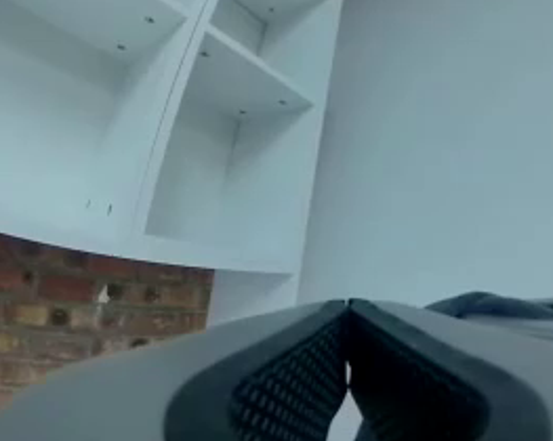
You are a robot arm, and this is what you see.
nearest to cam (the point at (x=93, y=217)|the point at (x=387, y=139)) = the point at (x=93, y=217)
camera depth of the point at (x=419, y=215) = 74.1 centimeters
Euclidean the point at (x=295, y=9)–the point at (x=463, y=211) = 65.6 centimeters
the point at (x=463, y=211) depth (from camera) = 66.0 centimeters
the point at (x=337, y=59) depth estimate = 102.0 centimeters
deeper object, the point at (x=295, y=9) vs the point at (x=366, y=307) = the point at (x=295, y=9)
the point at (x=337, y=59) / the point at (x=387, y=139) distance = 41.2 centimeters
